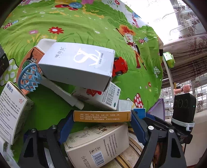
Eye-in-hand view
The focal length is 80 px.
| farther from camera (the big grey-white box at [77, 64] vs the long orange box at [102, 114]) | The long orange box. |
| the long orange box at [102, 114] width, estimated | 15 mm. |
| 3D distance between the beige carton at [96, 143] and the long orange box at [102, 114] | 39 mm. |
